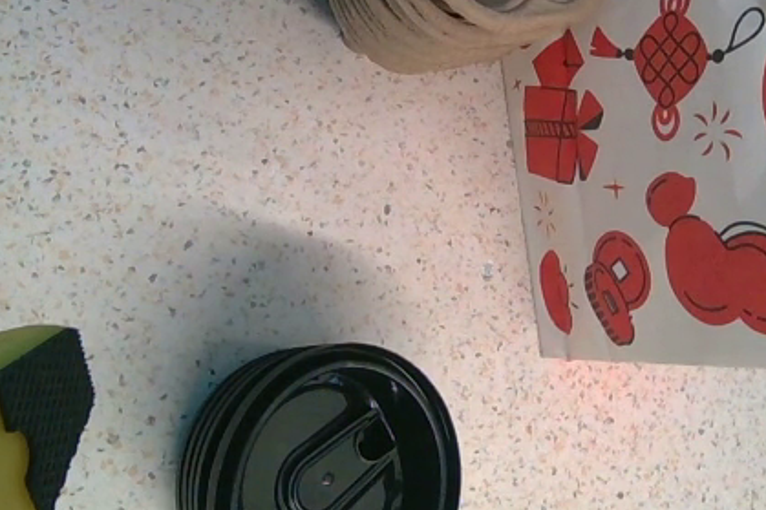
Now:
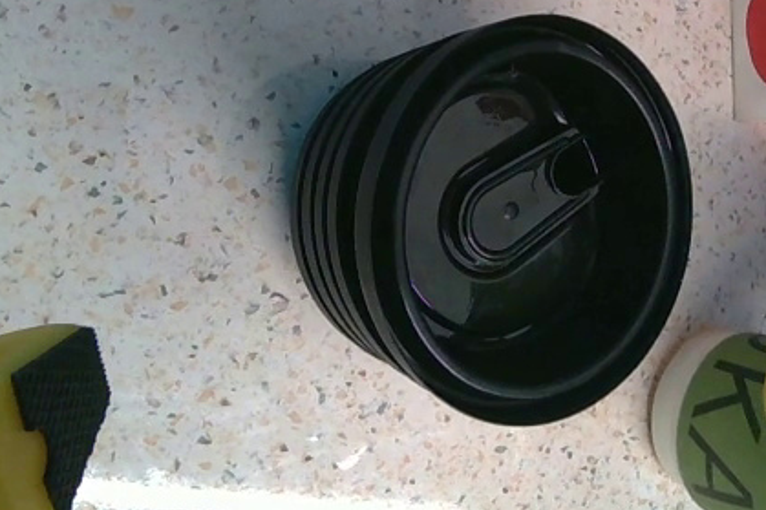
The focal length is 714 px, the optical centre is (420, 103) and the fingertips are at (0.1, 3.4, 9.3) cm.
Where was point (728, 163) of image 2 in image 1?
[541, 393]
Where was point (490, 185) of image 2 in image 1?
[313, 461]
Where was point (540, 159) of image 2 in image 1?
[349, 436]
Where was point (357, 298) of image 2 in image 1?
out of view
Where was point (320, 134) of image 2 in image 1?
[196, 430]
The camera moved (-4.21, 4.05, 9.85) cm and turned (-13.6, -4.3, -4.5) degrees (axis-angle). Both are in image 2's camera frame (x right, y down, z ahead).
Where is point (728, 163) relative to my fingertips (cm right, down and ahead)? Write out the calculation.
In image 1: (541, 393)
Lens distortion: small
With the camera's turn undone = (541, 393) rotated by (13.6, 4.3, 4.5) degrees = (572, 222)
Shift in x = 572 - 728 = -156 px
Pixels from centre = 572 - 420 = 152 px
Depth = (focal length * move right - pixels from centre * move ahead) / shift = (714 * (-4.21) - 152 * 9.85) / (-156) = (-3005.94 - 1497.2) / (-156) = -4503.14 / (-156) = 28.9 cm
Right of the camera ~ 12.6 cm
Down from the camera ~ 2.5 cm
Offset = (right, down, depth) - fingertips = (12.6, 2.5, 28.9) - (0.1, 3.4, 9.3) = (12.5, -0.9, 19.6) cm
Between the fingers? no
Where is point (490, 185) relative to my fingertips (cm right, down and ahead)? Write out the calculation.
In image 1: (313, 461)
Lens distortion: small
With the camera's turn undone = (313, 461) rotated by (13.6, 4.3, 4.5) degrees = (355, 260)
Shift in x = 355 - 490 = -135 px
Pixels from centre = 355 - 420 = -65 px
Depth = (focal length * move right - pixels from centre * move ahead) / shift = (714 * (-4.21) - (-65) * 9.85) / (-135) = (-3005.94 - (-640.25)) / (-135) = -2365.69 / (-135) = 17.5 cm
Right of the camera = (x - centre x) * depth / focal length = (490 - 420) * 17.5 / 714 = 1.7 cm
Down from the camera = (y - centre y) * depth / focal length = (185 - 103) * 17.5 / 714 = 2.0 cm
Offset = (right, down, depth) - fingertips = (1.7, 2.0, 17.5) - (0.1, 3.4, 9.3) = (1.6, -1.4, 8.2) cm
Between the fingers? no
